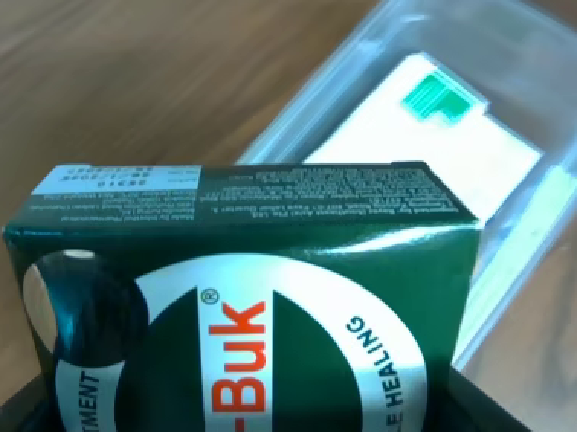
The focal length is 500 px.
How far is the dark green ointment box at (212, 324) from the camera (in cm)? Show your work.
True size ≈ 5.9 cm
Endpoints: (32, 326), (457, 322)
Size in the image = √((457 − 32)² + (326 − 322)²) = 425 px
Depth = focal length × true size / size in the image = 500 × 5.9 / 425 = 6.9 cm
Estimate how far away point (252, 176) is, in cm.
7.6
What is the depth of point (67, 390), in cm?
7.1
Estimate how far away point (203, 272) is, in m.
0.064
